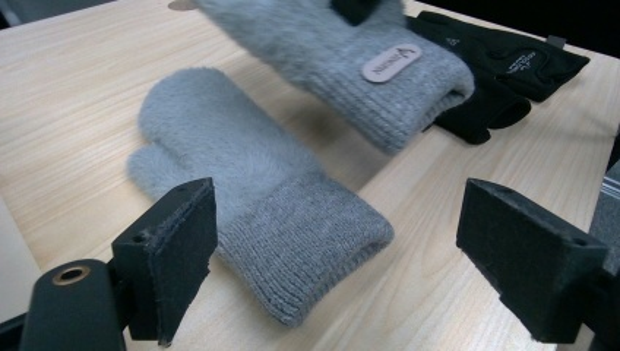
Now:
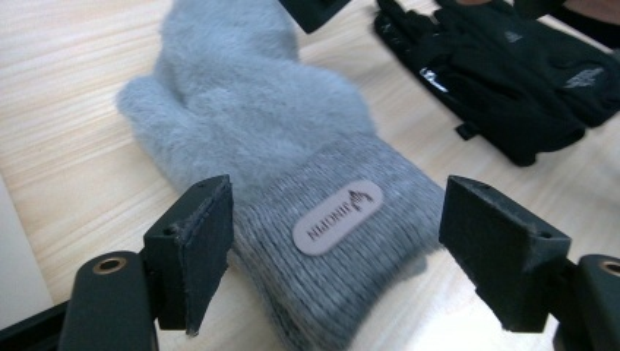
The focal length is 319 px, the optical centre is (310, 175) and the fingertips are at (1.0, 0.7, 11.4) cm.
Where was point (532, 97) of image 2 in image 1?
[479, 87]
